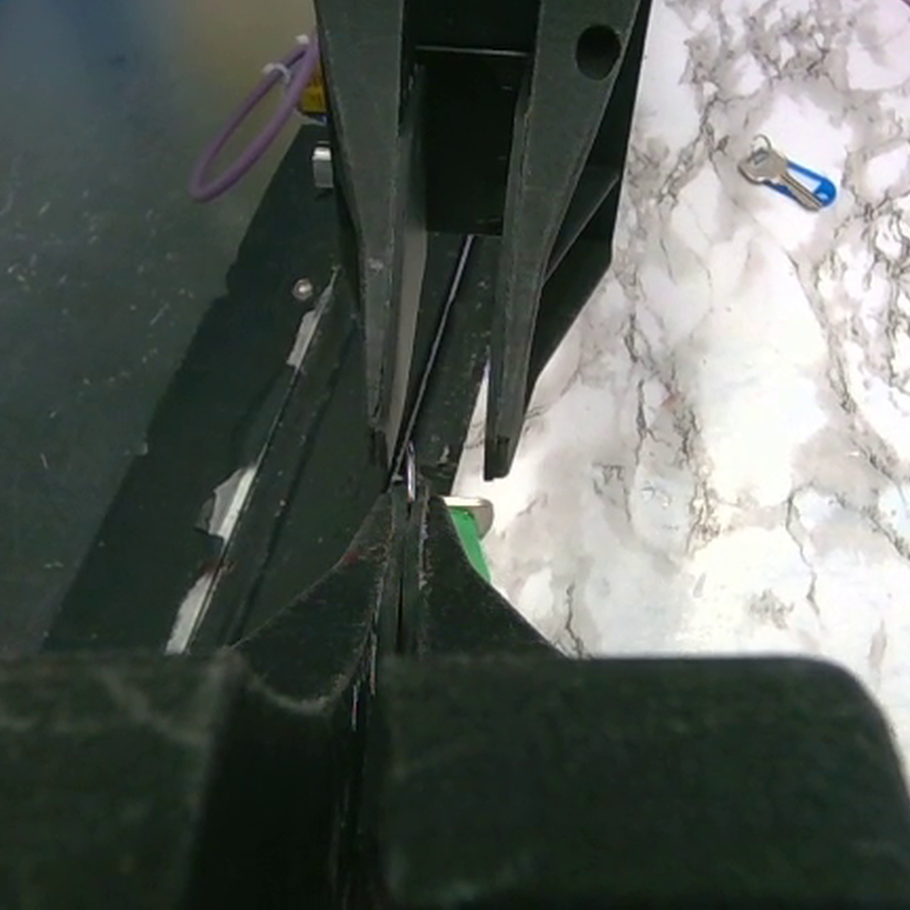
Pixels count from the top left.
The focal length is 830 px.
the key at (763, 167) left/right of gripper:
right
forward reach from fingertips to the key at (763, 167):
12.8 inches
